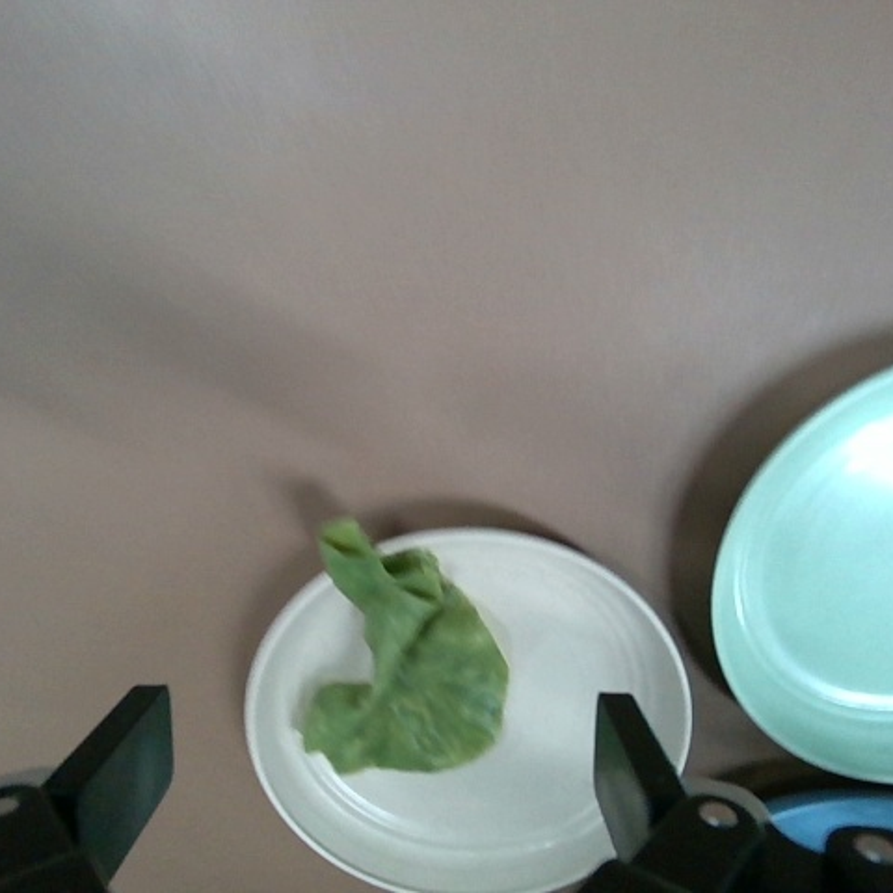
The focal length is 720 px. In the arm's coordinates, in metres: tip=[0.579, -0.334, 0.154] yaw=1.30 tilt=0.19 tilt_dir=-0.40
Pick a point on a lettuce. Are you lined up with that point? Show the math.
Lettuce: pixel (406, 655)
Going straight down, the gripper lands at: (413, 504)
Gap right in the image: about -0.004 m
Gap up in the image: about -0.060 m
Image right, in the arm's axes = (cos(yaw), sin(yaw)) = (cos(1.30), sin(1.30)) = (0.267, 0.964)
Image up, in the arm's axes = (-sin(yaw), cos(yaw)) = (-0.964, 0.267)
Move = gap right * image right + gap up * image up = -0.004 * (0.267, 0.964) + (-0.060) * (-0.964, 0.267) = (0.057, -0.020) m
Goal = tip + move = (0.579, -0.334) + (0.057, -0.020) = (0.636, -0.354) m
Length of the move = sqrt(0.057^2 + (-0.020)^2) = 0.060 m
Lined up (within 0.02 m)? 0.060 >= 0.02, so no
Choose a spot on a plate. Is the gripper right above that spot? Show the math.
Plate: pixel (573, 782)
Going straight down, the gripper lands at: (413, 504)
Gap right in the image: about 0.072 m
Gap up in the image: about -0.136 m
Image right, in the arm's axes = (cos(yaw), sin(yaw)) = (cos(1.30), sin(1.30)) = (0.267, 0.964)
Image up, in the arm's axes = (-sin(yaw), cos(yaw)) = (-0.964, 0.267)
Move = gap right * image right + gap up * image up = 0.072 * (0.267, 0.964) + (-0.136) * (-0.964, 0.267) = (0.150, 0.033) m
Goal = tip + move = (0.579, -0.334) + (0.150, 0.033) = (0.729, -0.301) m
Length of the move = sqrt(0.150^2 + 0.033^2) = 0.154 m
Lined up (within 0.02 m)? 0.154 >= 0.02, so no
